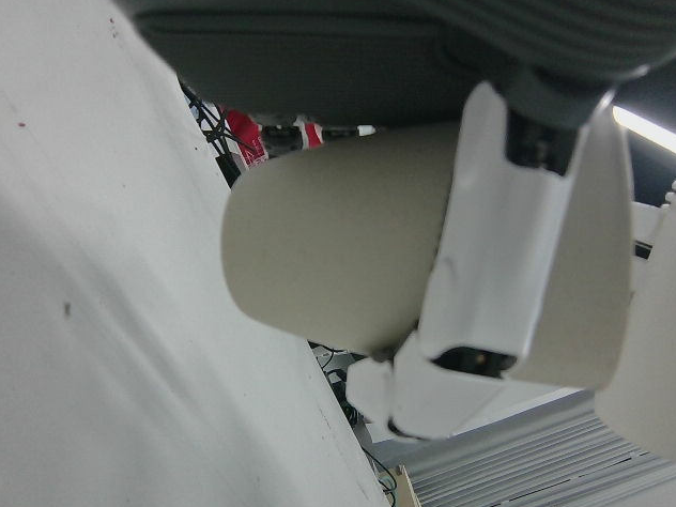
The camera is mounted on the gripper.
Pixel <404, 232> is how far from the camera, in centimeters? approximately 10.3 cm
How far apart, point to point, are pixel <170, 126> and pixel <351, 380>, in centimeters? approximately 41.7 cm
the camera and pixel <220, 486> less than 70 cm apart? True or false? true
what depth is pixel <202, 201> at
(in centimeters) approximately 49.1 cm
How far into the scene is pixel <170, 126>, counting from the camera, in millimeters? approximately 474 mm
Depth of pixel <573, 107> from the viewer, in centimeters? approximately 6.8 cm
